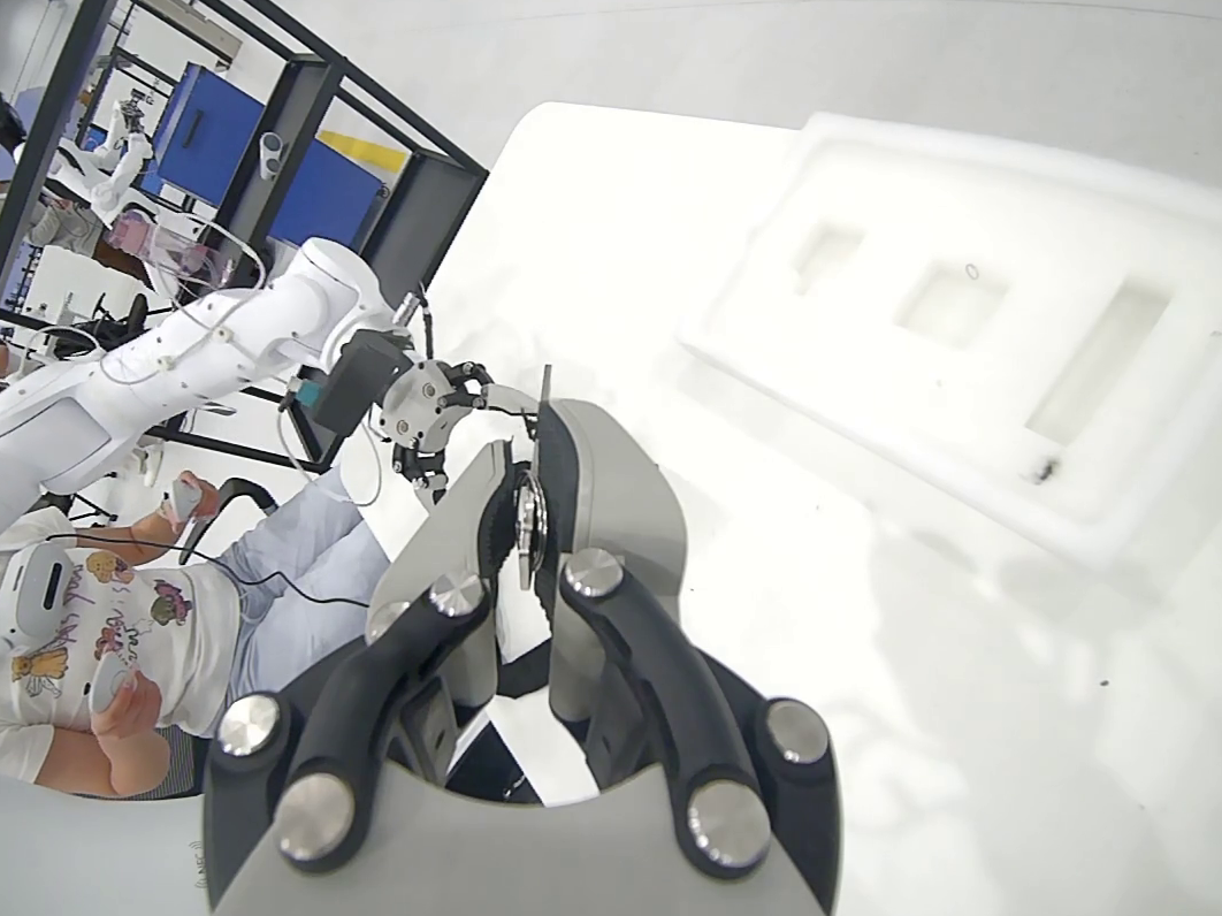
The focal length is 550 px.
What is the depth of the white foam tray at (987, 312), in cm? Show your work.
Actual size ~ 20.7 cm
Edges: (902, 465), (1073, 155)
Apparent size = sqrt((1073 - 902)**2 + (465 - 155)**2) = 354 px
Depth = focal length * actual size / apparent size = 550 * 20.7 / 354 = 32.2 cm
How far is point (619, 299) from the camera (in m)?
0.55
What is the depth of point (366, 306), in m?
0.47
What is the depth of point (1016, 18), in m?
0.87
